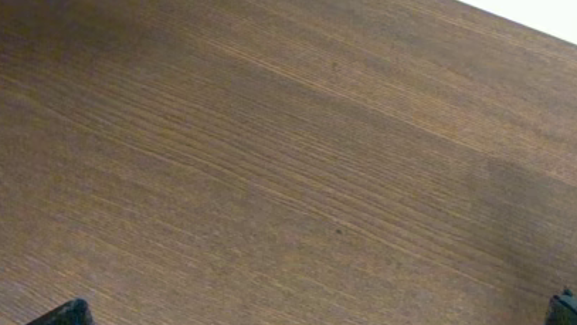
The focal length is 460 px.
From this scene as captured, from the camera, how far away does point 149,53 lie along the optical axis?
1.310 feet

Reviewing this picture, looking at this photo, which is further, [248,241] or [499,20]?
[499,20]

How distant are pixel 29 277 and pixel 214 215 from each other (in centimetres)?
13.0

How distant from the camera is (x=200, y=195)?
353mm

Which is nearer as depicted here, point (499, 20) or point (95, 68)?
point (95, 68)

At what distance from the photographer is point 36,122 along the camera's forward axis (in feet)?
1.215

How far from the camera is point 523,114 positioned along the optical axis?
1.284 feet

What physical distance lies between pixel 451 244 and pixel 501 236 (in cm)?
4.2

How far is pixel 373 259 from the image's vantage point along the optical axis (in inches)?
13.36

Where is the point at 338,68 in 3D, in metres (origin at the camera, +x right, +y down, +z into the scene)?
(0.044, -0.082, 0.401)

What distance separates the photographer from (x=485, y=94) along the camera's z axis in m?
0.397

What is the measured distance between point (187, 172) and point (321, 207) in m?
0.106

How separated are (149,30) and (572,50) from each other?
0.393 metres

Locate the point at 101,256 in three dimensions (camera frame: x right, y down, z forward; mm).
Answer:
(-131, 66, 334)

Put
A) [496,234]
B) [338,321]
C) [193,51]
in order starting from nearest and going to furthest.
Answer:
1. [338,321]
2. [496,234]
3. [193,51]

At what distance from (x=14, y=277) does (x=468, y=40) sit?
1.358ft

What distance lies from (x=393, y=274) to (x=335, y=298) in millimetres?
47

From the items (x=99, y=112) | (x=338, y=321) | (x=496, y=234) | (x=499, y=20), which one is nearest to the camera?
(x=338, y=321)

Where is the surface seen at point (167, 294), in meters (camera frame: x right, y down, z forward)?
(-0.083, 0.091, 0.325)

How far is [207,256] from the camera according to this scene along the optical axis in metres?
0.336

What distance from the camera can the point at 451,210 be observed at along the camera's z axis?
0.356 metres

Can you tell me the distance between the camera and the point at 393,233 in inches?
13.67

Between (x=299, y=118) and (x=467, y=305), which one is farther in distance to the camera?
(x=299, y=118)
